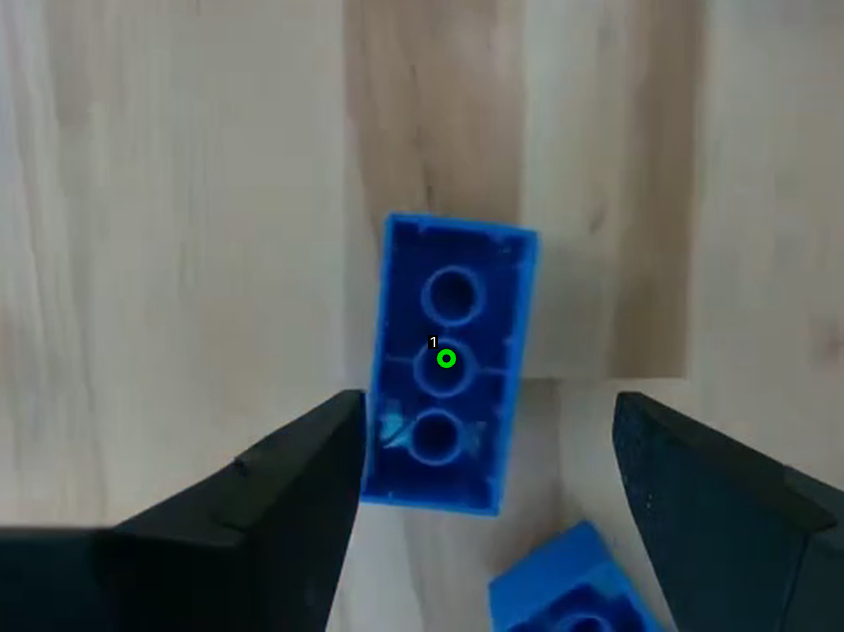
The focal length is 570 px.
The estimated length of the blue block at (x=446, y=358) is 6.1 centimeters.
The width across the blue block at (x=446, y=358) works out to 3.1 centimeters.
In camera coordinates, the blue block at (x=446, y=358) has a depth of 12.0 centimeters.
